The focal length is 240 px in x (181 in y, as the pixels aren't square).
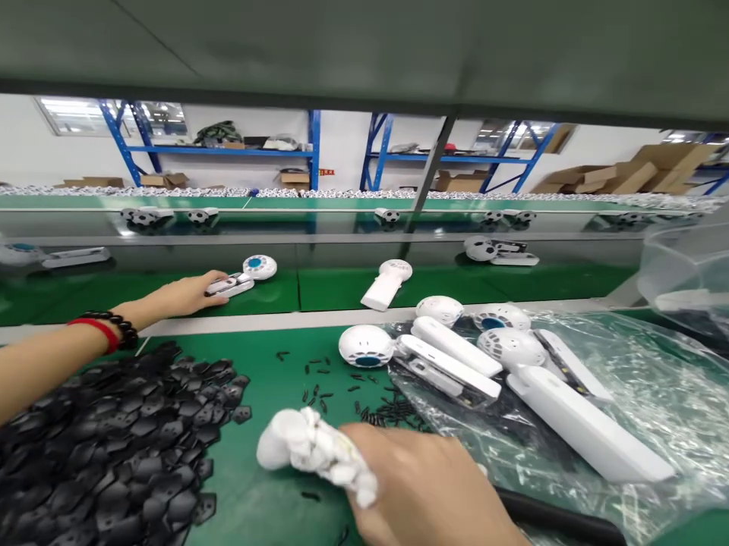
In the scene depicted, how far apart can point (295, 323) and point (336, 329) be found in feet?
0.21

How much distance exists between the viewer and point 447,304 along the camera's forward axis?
366 mm

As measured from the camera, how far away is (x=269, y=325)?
0.35m

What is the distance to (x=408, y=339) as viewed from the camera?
0.977 ft

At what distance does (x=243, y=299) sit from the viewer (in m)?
0.43

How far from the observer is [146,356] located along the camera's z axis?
0.26m

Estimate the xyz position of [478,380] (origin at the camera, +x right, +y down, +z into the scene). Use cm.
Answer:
(11.2, 14.5, 26.7)

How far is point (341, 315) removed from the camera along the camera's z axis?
39.0 centimetres

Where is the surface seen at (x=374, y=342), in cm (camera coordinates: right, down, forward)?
(0.9, 10.4, 27.7)

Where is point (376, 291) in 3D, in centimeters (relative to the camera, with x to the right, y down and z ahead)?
(1.8, 4.2, 42.3)

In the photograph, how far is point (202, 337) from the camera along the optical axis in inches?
12.00

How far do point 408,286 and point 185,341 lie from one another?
0.44m

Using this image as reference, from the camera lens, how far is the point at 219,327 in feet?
1.08

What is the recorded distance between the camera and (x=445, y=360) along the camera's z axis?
0.28 m

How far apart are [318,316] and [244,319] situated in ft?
0.40
